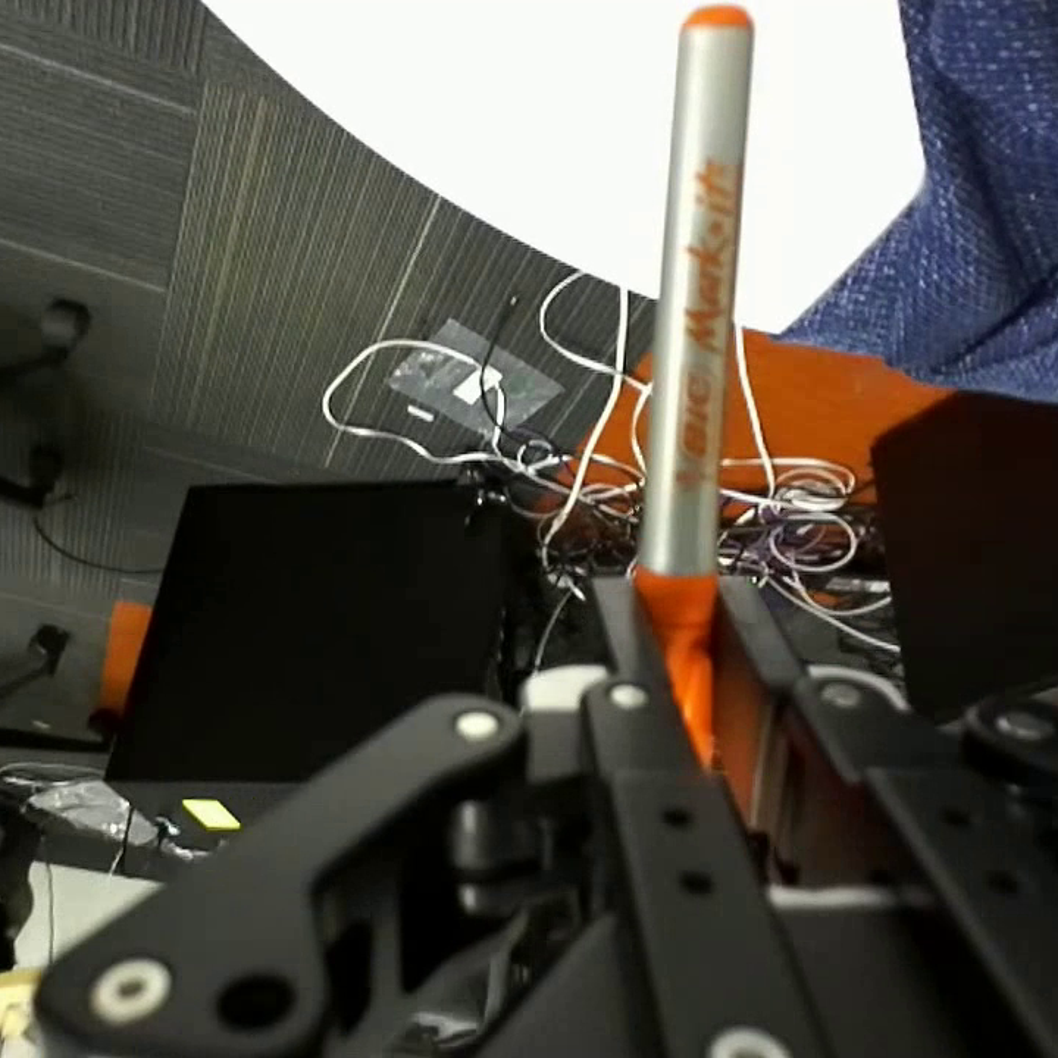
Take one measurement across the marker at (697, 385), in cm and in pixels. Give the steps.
Actual size ≈ 1.0 cm
Endpoints: (652, 383), (725, 387)
Apparent size = √((725 − 652)² + (387 − 383)²) = 73 px
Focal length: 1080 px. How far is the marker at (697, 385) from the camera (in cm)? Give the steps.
Depth = focal length × actual size / apparent size = 1080 × 1.0 / 73 = 14.8 cm
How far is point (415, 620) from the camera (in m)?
1.62
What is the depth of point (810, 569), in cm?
177.4
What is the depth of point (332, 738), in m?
1.52
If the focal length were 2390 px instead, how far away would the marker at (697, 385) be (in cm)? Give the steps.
Depth = focal length × actual size / apparent size = 2390 × 1.0 / 73 = 32.7 cm
